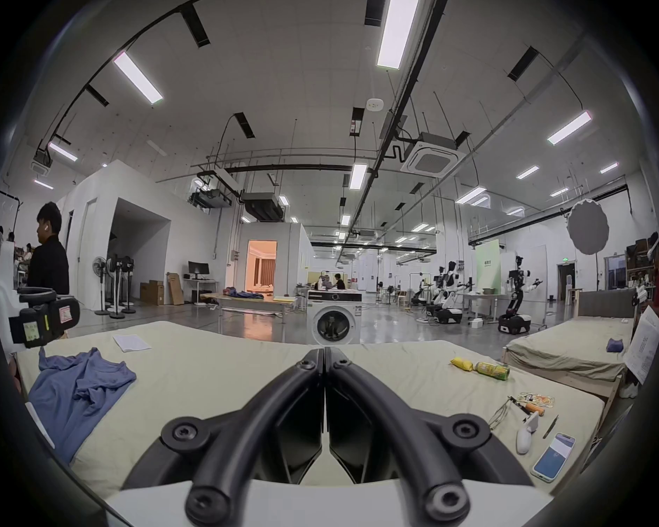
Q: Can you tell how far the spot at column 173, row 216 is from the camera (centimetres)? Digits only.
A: 436.9
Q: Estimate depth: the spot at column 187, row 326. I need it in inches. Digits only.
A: 112.2
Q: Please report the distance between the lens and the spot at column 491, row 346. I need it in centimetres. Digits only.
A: 223.5
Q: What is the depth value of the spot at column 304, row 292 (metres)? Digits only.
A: 6.597
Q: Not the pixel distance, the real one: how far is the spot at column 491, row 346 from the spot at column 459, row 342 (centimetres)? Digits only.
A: 56.9
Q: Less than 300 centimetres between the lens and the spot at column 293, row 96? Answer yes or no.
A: no
